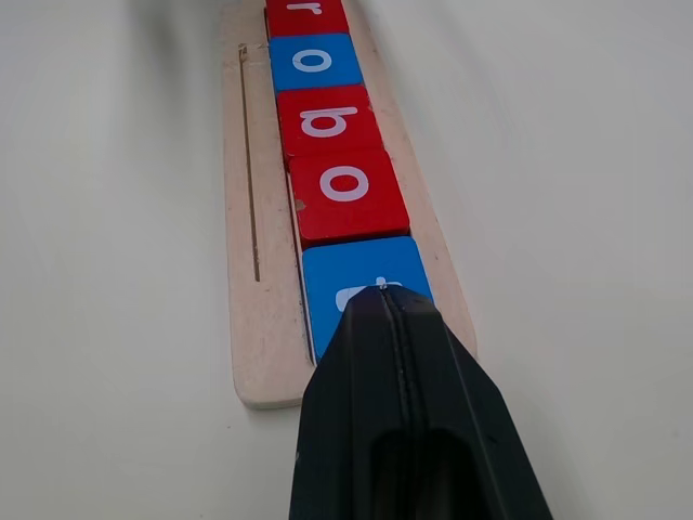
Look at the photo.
In this picture, how far from the camera is the surface at [238, 272]?
a: 43 mm b: 123 mm c: 25 mm d: 72 mm
b
I need to know: is the surface at [311, 90] nearer the camera than the surface at [159, 382] is?
a: No b: Yes
a
Which of these is closer to the viewer: the surface at [339, 135] or the surface at [390, 307]?
a: the surface at [390, 307] b: the surface at [339, 135]
a
Check if the surface at [467, 237] is closer to camera than the surface at [195, 502].
a: Yes b: No
b
